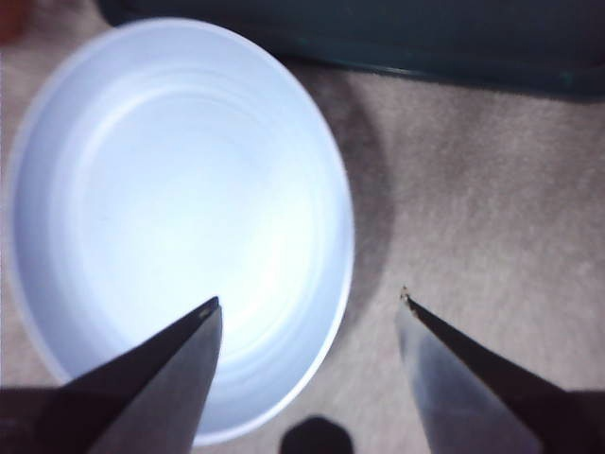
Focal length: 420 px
The distance between the lens and the spot at pixel [132, 211] is 24 cm.
The distance between the lens and the spot at pixel [379, 271] is 19 cm.
Along the camera's viewing axis, the spot at pixel [102, 262] is 25 cm out.
From the viewpoint, the spot at pixel [115, 179] is farther than the spot at pixel [217, 30] by approximately 5 cm.
